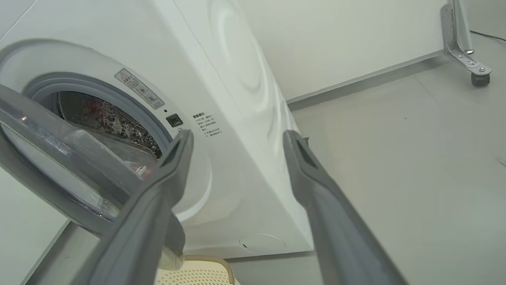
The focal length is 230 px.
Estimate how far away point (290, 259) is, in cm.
57.1
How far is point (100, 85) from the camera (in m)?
0.36
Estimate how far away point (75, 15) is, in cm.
28.1
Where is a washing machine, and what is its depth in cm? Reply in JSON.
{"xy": [109, 38], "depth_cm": 29.2}
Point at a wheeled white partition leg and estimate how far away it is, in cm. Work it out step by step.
Pixel: (480, 71)
Endpoints: (440, 16), (483, 86)
Size in the image = sqrt((483 - 440)^2 + (86 - 16)^2) = 82 px
Actual size ≈ 25.3 cm
Depth = focal length * actual size / size in the image = 230 * 25.3 / 82 = 71.0 cm
